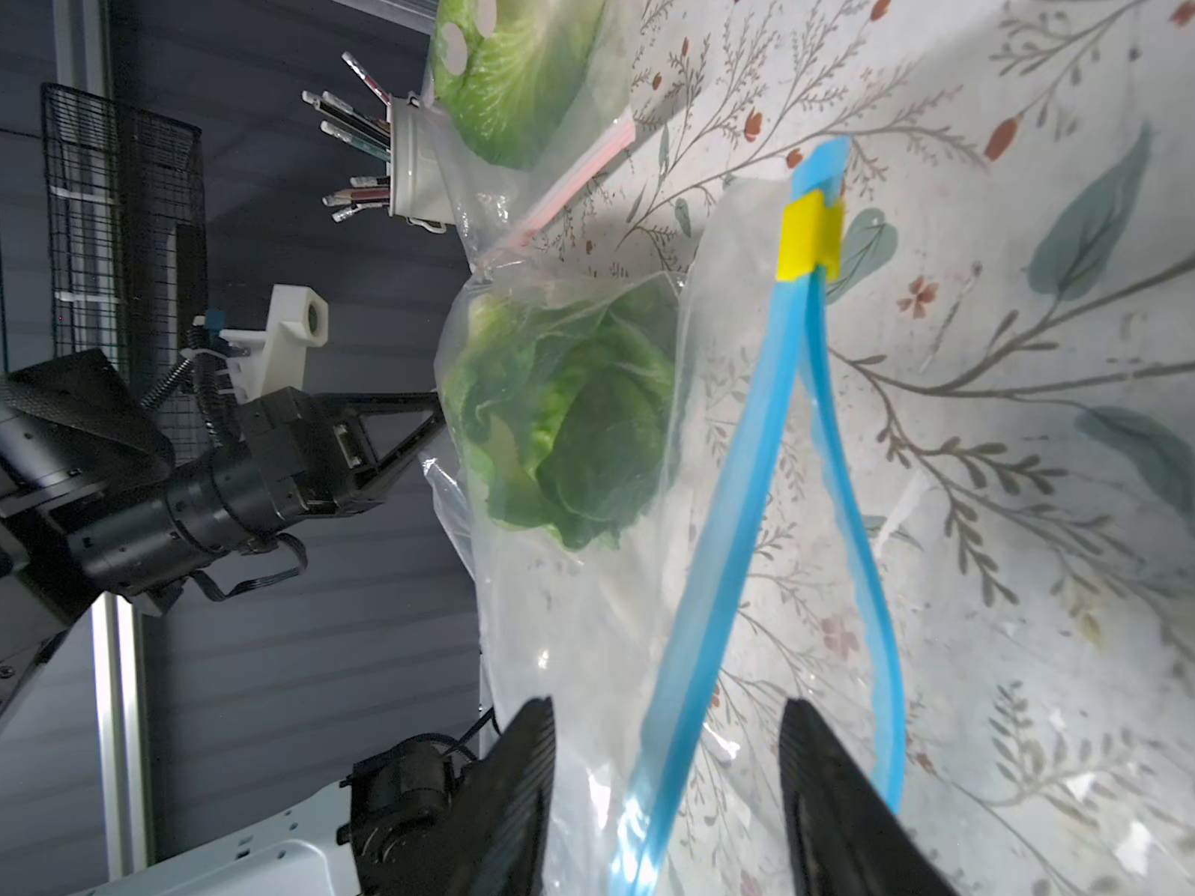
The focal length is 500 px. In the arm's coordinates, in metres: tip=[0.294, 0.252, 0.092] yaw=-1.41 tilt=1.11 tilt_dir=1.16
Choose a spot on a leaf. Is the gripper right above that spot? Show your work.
Leaf: pixel (1076, 251)
Where the gripper would land: (674, 729)
Gap right in the picture ≈ 0.035 m
Gap up in the picture ≈ 0.091 m
Picture right, in the arm's axes = (cos(yaw), sin(yaw)) = (cos(-1.41), sin(-1.41)) = (0.160, -0.987)
Picture up, in the arm's axes = (-sin(yaw), cos(yaw)) = (0.987, 0.160)
Move = gap right × picture right + gap up × picture up = 0.035 × (0.160, -0.987) + 0.091 × (0.987, 0.160) = (0.095, -0.020) m
Goal = tip + move = (0.294, 0.252) + (0.095, -0.020) = (0.389, 0.232) m
Distance to move = √(0.095² + (-0.020)²) = 0.097 m
Lined up (within 0.02 m)? 0.097 ≥ 0.02, so no
